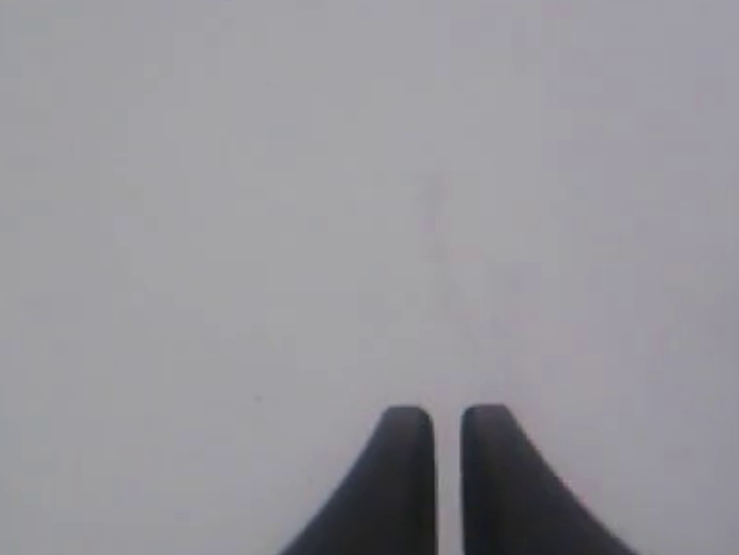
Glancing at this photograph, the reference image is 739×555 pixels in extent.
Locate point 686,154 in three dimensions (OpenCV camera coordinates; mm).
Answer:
(223, -87, 648)

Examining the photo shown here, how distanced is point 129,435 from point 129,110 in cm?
21.6

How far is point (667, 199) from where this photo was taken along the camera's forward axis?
645mm

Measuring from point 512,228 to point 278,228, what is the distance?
0.159 meters

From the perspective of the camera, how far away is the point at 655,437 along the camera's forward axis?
629 millimetres

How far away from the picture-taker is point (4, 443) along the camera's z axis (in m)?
0.630

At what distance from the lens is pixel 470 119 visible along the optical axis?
0.650 meters

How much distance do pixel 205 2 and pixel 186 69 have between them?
0.162 feet

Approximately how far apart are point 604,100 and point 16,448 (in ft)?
1.491

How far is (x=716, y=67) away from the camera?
25.79 inches

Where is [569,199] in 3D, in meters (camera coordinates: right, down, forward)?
(0.139, -0.054, 0.644)

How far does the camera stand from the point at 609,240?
25.25 inches

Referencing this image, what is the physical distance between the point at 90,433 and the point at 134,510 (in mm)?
57

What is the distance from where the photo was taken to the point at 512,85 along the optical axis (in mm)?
652

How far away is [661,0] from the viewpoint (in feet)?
2.165

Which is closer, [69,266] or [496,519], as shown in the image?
[496,519]

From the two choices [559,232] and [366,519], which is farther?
[559,232]

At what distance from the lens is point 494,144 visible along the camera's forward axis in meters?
0.648

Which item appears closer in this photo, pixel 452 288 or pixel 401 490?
pixel 401 490

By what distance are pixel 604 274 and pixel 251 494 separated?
0.909 ft

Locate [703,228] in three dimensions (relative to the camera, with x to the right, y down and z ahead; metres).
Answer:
(0.233, -0.034, 0.643)
